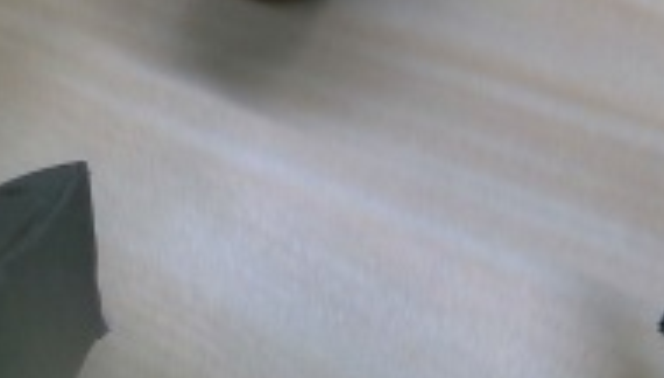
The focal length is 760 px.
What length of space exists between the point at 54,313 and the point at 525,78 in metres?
0.091

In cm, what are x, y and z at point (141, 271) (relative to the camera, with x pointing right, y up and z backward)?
(-3.1, -1.3, -12.5)

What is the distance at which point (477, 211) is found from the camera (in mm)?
126

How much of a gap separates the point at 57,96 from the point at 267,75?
0.040m

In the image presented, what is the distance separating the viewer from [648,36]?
13.8cm

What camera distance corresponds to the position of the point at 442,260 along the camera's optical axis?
123 millimetres

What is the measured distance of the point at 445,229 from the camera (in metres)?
0.125

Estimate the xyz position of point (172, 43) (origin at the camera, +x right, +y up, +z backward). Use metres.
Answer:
(-0.031, 0.028, -0.145)

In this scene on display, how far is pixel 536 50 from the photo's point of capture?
139 mm

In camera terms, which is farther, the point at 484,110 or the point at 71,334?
the point at 484,110

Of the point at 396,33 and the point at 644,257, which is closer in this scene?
the point at 644,257

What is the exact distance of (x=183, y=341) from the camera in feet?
0.394

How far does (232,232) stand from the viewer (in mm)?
127

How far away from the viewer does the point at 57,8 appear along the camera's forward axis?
0.150m

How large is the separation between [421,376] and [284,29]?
0.226 feet

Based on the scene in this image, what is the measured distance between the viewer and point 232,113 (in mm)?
137

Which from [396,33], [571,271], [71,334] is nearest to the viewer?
[71,334]

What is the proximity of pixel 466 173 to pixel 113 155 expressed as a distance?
0.062 meters

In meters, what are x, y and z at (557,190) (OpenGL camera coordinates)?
(0.037, 0.000, -0.127)

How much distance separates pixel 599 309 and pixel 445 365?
0.083 ft

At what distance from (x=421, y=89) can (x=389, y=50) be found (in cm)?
1.0

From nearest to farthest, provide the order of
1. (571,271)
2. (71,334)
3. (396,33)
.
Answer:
(71,334) → (571,271) → (396,33)
